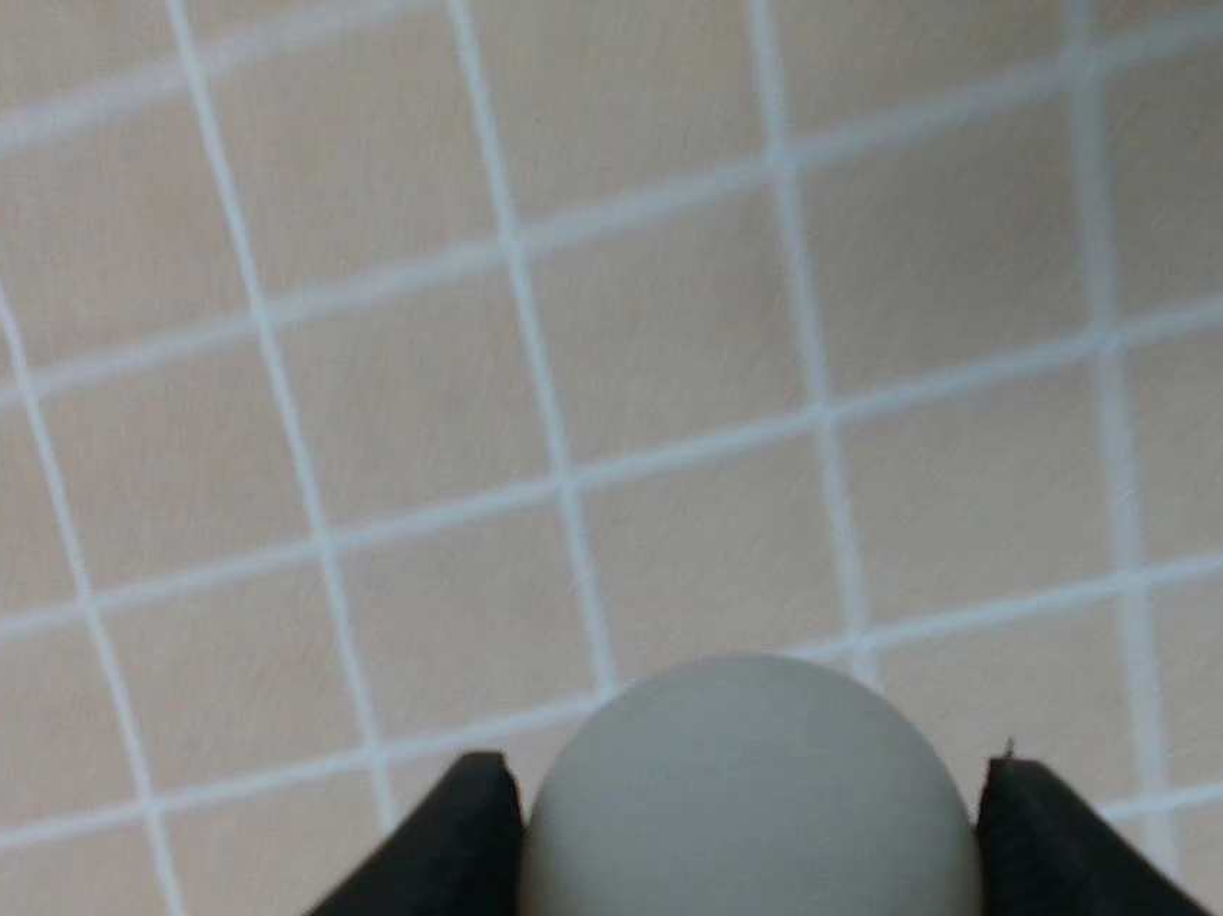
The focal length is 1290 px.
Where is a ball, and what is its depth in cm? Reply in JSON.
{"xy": [750, 883], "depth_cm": 9.3}
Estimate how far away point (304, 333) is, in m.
0.248
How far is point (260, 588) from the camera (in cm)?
25.7
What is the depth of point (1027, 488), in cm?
24.2
